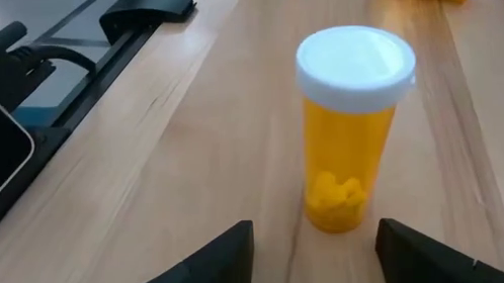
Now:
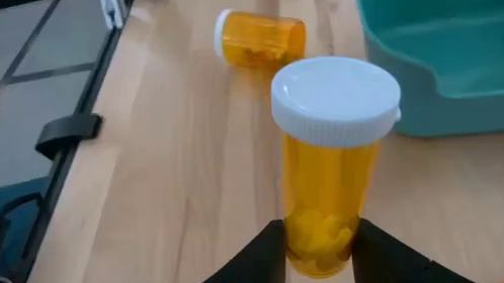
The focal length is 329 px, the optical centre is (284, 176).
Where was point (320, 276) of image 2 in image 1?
moved
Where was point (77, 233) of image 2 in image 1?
[139, 117]
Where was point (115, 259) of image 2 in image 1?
[198, 157]
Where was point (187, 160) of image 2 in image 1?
hidden
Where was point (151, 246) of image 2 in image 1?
[259, 149]
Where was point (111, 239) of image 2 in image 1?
[194, 131]
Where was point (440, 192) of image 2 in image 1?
out of view
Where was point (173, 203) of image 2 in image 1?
[295, 105]
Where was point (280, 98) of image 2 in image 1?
moved
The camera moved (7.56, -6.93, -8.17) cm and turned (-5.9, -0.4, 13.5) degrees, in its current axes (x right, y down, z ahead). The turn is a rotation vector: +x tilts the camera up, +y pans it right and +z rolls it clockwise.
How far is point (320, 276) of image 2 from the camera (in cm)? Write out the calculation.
Match in image 1: it moved, so can't triangulate
Depth by eye ≈ 10.1 cm
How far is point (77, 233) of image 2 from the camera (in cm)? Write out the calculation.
Match in image 1: (139, 117)
Lens distortion: small
With the camera's turn undone = (139, 117) rotated by (5.9, 0.4, -13.5) degrees = (125, 118)
Disparity in y = 118 - 233 = -115 px
Pixels from centre = 118 - 176 = -58 px
Depth = (focal length · move down - pixels from centre · move ahead) / disparity = (329 · (-6.93) - (-58) · (-8.17)) / (-115) = (-2279.97 - 473.86) / (-115) = -2753.83 / (-115) = 23.9 cm
